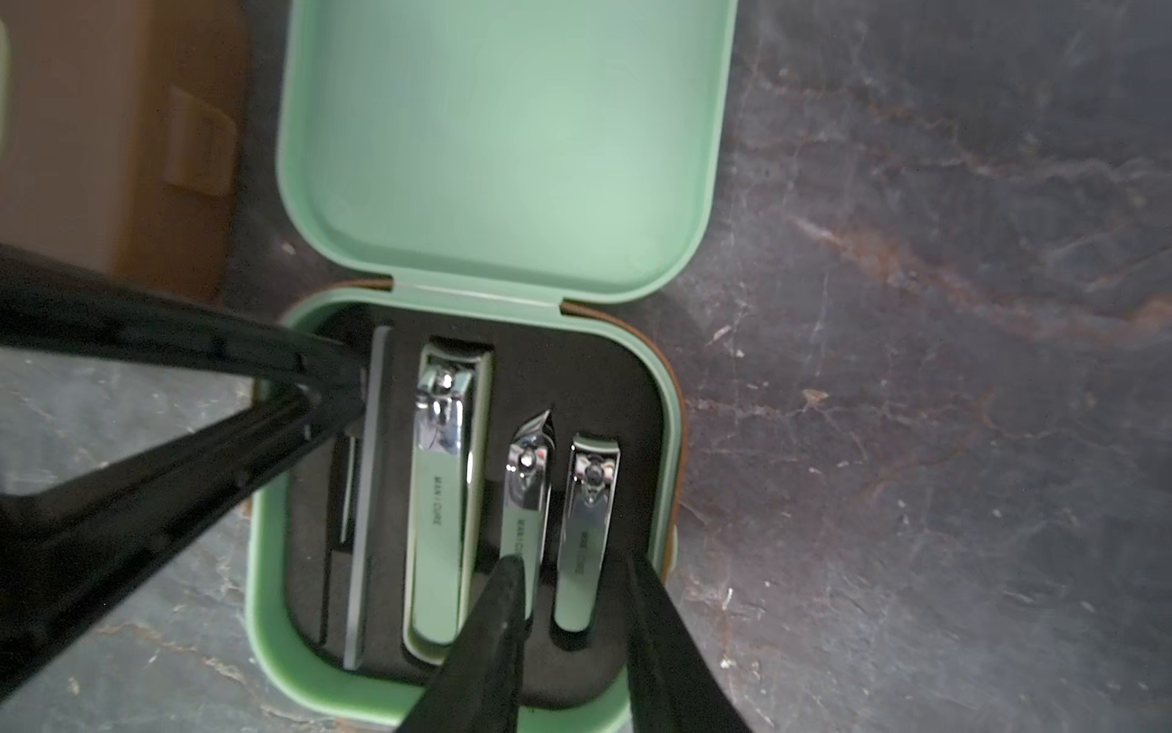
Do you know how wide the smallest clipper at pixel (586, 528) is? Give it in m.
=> 0.014 metres
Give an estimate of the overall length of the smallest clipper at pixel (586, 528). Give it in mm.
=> 56 millimetres
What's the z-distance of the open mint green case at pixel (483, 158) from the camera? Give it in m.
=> 0.115 metres
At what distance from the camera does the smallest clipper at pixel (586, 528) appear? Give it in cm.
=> 11.8 centimetres
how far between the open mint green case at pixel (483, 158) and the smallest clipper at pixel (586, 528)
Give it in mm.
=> 102 millimetres
